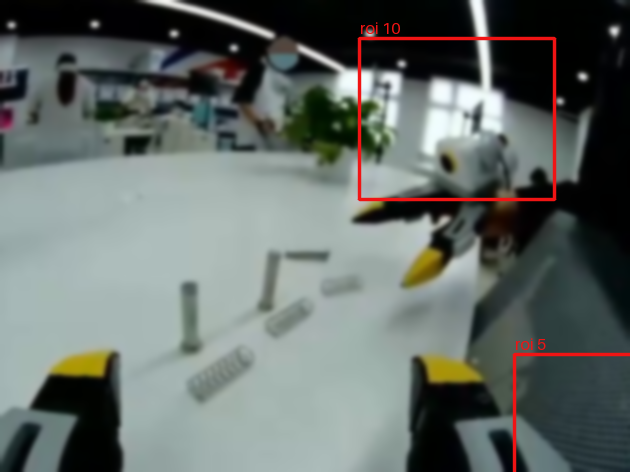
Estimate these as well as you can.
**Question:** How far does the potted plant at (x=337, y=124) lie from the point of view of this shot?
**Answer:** Around 0.898 m

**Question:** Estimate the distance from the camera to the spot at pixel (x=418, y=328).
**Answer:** Around 0.271 m

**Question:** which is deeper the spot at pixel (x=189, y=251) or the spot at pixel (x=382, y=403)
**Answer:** The spot at pixel (x=189, y=251)

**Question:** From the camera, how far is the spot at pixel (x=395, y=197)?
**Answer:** Around 0.369 m

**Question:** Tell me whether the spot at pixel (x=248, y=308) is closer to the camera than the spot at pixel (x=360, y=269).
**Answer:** Yes

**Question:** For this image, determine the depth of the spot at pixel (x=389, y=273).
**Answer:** Around 0.380 m

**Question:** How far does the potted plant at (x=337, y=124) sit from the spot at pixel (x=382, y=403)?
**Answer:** Around 0.872 m

